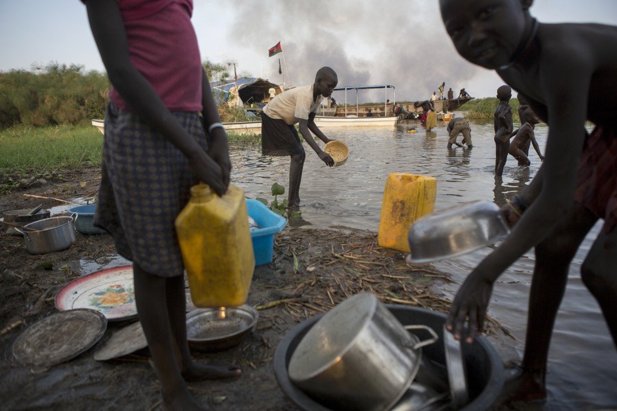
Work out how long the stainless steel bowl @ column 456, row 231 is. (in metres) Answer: 0.30
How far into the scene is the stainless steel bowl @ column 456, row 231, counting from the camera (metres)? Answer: 1.41
